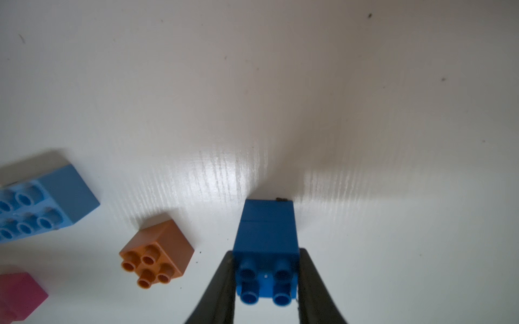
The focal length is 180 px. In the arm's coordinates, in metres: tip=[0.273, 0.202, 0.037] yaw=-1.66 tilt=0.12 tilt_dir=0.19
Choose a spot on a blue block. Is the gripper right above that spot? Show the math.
Blue block: pixel (265, 250)
Spot straight below the gripper: (262, 263)
Error right in the image ≈ 0.002 m
Error up in the image ≈ 0.016 m
Image right, in the arm's axes = (cos(yaw), sin(yaw)) = (cos(-1.66), sin(-1.66)) = (-0.089, -0.996)
Image up, in the arm's axes = (-sin(yaw), cos(yaw)) = (0.996, -0.089)
Move = error right × image right + error up × image up = 0.002 × (-0.089, -0.996) + 0.016 × (0.996, -0.089) = (0.016, -0.003) m
New position = tip + move = (0.273, 0.202) + (0.016, -0.003) = (0.289, 0.199) m
Length of the move = √(0.016² + (-0.003)²) = 0.016 m
Lined up (within 0.02 m)? 0.016 < 0.02, so yes
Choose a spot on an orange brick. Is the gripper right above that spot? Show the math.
Orange brick: pixel (157, 252)
Spot straight below the gripper: (262, 263)
Error right in the image ≈ -0.068 m
Error up in the image ≈ -0.013 m (measured in the arm's xy plane; from this camera angle, the point appears above the landing spot)
Image right, in the arm's axes = (cos(yaw), sin(yaw)) = (cos(-1.66), sin(-1.66)) = (-0.089, -0.996)
Image up, in the arm's axes = (-sin(yaw), cos(yaw)) = (0.996, -0.089)
Move = error right × image right + error up × image up = -0.068 × (-0.089, -0.996) + (-0.013) × (0.996, -0.089) = (-0.007, 0.069) m
New position = tip + move = (0.273, 0.202) + (-0.007, 0.069) = (0.266, 0.271) m
Length of the move = √((-0.007)² + 0.069²) = 0.069 m
Lined up (within 0.02 m)? 0.069 ≥ 0.02, so no
